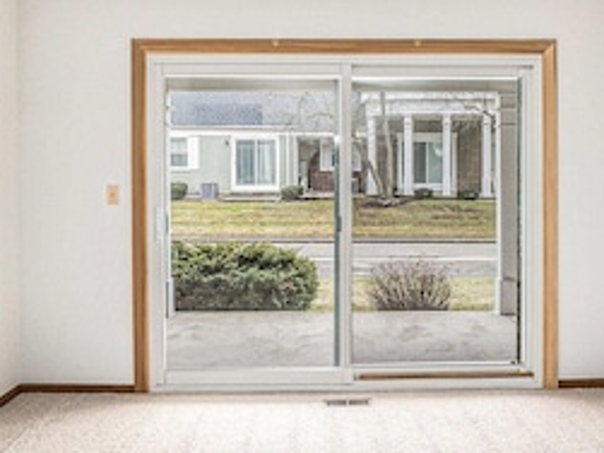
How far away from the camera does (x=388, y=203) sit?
16.3 feet

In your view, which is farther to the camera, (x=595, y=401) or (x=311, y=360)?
(x=311, y=360)

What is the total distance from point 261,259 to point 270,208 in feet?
2.28

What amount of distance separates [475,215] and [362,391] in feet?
4.31

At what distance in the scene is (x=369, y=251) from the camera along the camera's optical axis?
532 cm

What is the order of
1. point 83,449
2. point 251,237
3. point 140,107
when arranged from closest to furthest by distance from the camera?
point 83,449, point 140,107, point 251,237

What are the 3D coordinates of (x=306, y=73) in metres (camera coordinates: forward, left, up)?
(4.71, -0.04, 0.91)

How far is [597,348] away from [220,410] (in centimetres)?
220

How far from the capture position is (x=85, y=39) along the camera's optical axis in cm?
466

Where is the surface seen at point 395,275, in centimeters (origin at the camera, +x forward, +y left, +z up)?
(573, -68, -34)

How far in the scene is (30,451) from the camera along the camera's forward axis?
3.90 m

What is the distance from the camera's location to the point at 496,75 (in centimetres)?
467

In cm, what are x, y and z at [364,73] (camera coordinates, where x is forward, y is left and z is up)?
(473, -38, 92)

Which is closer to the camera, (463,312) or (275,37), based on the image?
(275,37)

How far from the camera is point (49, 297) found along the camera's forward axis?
15.8 ft

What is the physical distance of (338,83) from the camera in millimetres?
4710

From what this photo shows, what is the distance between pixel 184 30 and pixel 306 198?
4.01 feet

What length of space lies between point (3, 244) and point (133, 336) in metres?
0.88

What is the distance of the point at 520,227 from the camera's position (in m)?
4.78

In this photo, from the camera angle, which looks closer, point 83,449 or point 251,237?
point 83,449

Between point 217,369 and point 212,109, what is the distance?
5.07 ft

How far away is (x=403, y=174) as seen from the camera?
4981 mm

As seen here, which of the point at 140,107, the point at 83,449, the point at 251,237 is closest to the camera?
the point at 83,449
